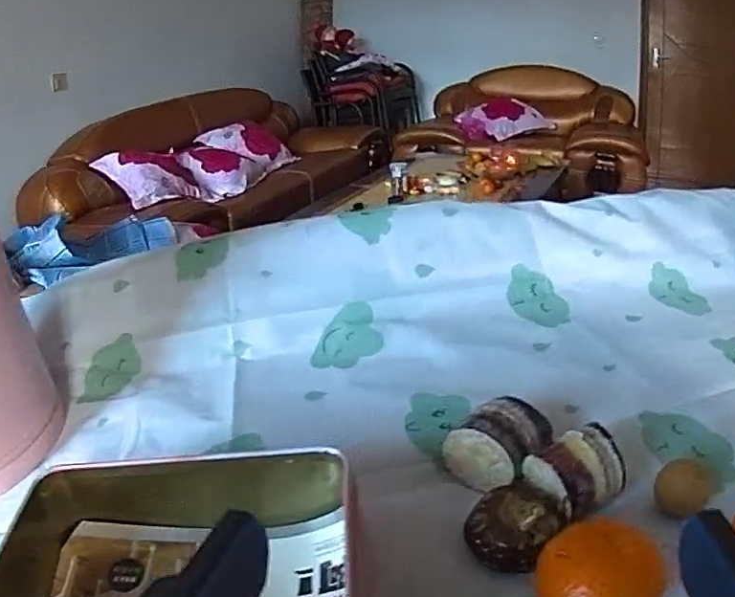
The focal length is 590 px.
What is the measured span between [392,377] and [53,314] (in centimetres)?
27.7

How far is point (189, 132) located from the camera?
2.958 metres

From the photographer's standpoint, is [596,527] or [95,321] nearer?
[596,527]

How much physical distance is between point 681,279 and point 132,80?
318.7cm

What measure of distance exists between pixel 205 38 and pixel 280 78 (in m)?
0.867

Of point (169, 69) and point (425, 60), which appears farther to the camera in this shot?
point (425, 60)

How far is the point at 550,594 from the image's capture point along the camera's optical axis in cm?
17.4

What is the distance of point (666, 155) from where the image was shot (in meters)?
3.845

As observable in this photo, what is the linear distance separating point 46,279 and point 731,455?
1.306 meters

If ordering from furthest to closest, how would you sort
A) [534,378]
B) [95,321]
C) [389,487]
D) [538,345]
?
[95,321], [538,345], [534,378], [389,487]

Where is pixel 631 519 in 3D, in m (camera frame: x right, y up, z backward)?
(0.114, -0.097, -0.225)

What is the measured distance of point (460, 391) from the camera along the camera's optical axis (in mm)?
337

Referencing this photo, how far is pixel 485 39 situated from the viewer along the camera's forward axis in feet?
13.186

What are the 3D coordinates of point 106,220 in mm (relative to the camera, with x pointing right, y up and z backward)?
(-1019, 316, -2107)

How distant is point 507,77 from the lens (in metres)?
3.717

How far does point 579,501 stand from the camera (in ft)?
0.713

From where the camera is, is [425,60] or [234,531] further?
[425,60]

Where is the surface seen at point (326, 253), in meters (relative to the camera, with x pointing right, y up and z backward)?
(-0.032, 0.035, -0.449)

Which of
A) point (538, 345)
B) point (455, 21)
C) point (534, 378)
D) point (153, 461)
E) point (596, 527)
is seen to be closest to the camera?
point (596, 527)

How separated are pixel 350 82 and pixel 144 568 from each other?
4136 mm

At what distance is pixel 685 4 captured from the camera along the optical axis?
133.09 inches

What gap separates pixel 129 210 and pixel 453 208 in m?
2.000

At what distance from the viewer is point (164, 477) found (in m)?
0.236
